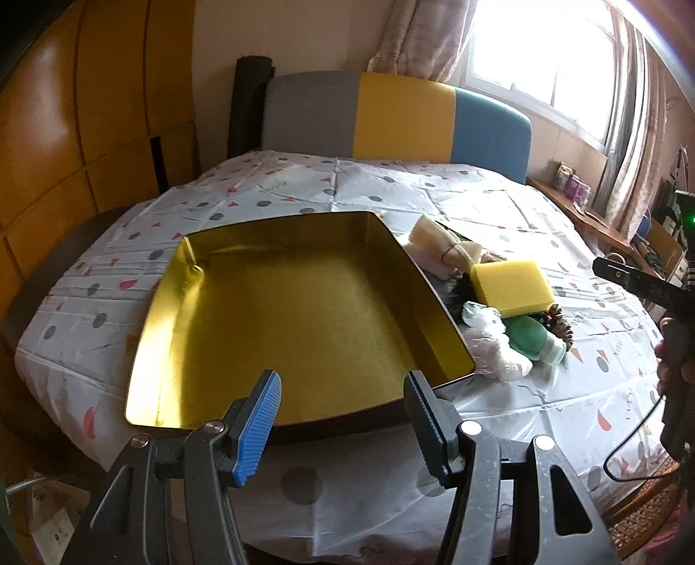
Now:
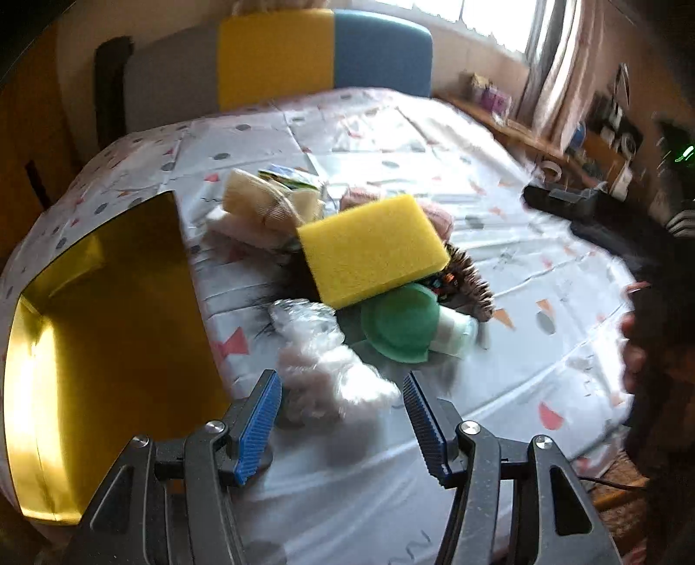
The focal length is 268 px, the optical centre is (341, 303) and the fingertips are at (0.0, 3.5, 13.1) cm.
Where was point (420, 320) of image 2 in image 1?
[536, 334]
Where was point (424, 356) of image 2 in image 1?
[537, 357]
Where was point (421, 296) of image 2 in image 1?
[535, 323]
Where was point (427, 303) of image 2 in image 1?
[539, 326]
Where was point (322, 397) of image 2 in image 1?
[490, 362]
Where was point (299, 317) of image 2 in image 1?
[484, 312]
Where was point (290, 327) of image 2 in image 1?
[477, 316]
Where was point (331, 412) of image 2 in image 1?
[494, 372]
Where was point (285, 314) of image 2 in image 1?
[474, 309]
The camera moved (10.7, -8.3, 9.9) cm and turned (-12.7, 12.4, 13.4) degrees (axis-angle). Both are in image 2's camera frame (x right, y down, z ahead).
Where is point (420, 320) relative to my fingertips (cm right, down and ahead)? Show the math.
In image 1: (536, 334)
Lens distortion: noticeable, but triangulation still works here
Corrected for the turn = (536, 334) rotated by (12.7, -12.4, -13.4) degrees = (456, 239)
Disparity in y = 239 − 320 = -81 px
Pixels from centre = 239 − 303 = -64 px
Depth = (focal length × move down − pixels from centre × move ahead) ÷ disparity = (268 × (-8.3) − (-64) × 9.9) ÷ (-81) = (-2224.4 − (-633.6)) ÷ (-81) = -1590.8 ÷ (-81) = 19.6 cm
Right of the camera ≈ 6.0 cm
Down from the camera ≈ 1.3 cm
From the fingertips = (right, down, depth) − fingertips = (6.0, 1.3, 19.6) − (0.0, 3.5, 13.1) = (6.0, -2.2, 6.5) cm
Between the fingers? no
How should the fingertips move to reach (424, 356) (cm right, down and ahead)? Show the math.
In image 1: (537, 357)
Lens distortion: noticeable, but triangulation still works here
Corrected for the turn = (537, 357) rotated by (12.7, -12.4, -13.4) degrees = (459, 260)
Disparity in y = 260 − 356 = -96 px
Pixels from centre = 260 − 303 = -43 px
Depth = (focal length × move down − pixels from centre × move ahead) ÷ disparity = (268 × (-8.3) − (-43) × 9.9) ÷ (-96) = (-2224.4 − (-425.7)) ÷ (-96) = -1798.7 ÷ (-96) = 18.7 cm
Right of the camera ≈ 6.0 cm
Down from the camera ≈ 3.9 cm
From the fingertips = (right, down, depth) − fingertips = (6.0, 3.9, 18.7) − (0.0, 3.5, 13.1) = (6.0, 0.4, 5.6) cm
Between the fingers? no
